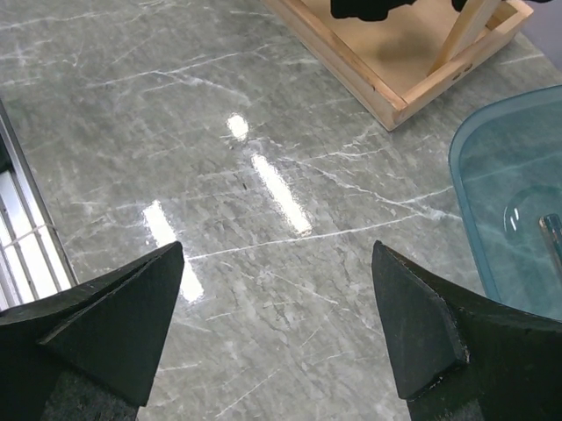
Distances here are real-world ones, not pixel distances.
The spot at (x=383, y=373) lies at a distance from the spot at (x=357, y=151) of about 0.28 m.
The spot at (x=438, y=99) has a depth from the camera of 0.48 m.
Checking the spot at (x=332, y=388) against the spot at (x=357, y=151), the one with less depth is the spot at (x=332, y=388).
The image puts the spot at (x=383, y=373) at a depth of 0.39 m.
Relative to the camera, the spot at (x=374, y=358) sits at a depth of 0.40 m.
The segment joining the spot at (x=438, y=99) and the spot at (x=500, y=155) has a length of 0.11 m.
